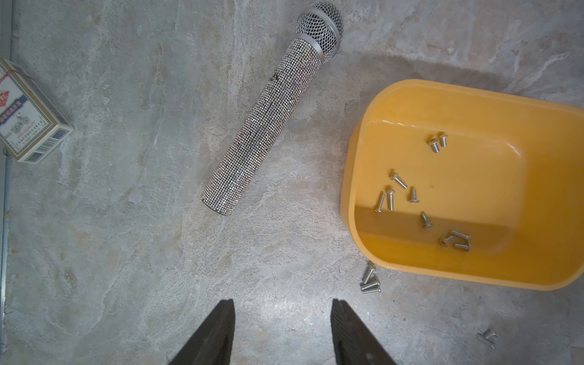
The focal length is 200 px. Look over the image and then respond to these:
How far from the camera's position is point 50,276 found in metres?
0.241

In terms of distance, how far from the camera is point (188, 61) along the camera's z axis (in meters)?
0.237

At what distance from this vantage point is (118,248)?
243 mm

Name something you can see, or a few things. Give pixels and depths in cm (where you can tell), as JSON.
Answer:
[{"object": "card box", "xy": [28, 119]}, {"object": "glittery microphone", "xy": [269, 126], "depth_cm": 20.8}]

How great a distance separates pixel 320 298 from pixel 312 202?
0.369 feet

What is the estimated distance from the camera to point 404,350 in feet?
0.850

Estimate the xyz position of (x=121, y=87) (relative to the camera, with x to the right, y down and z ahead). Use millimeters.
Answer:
(-189, -110, 236)

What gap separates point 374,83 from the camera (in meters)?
0.245

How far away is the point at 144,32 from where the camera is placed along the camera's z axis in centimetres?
23.4

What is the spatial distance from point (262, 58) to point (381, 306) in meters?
0.318

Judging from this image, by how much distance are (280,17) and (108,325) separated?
40.1 centimetres

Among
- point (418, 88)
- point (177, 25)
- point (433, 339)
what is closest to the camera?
point (418, 88)

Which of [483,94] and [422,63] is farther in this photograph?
[422,63]

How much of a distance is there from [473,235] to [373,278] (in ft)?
0.435

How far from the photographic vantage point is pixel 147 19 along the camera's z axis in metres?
0.234

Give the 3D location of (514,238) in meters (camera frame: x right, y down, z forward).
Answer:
(0.281, 0.056, 0.250)

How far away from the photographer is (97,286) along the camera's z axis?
0.243 meters

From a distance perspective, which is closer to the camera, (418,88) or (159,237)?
(418,88)
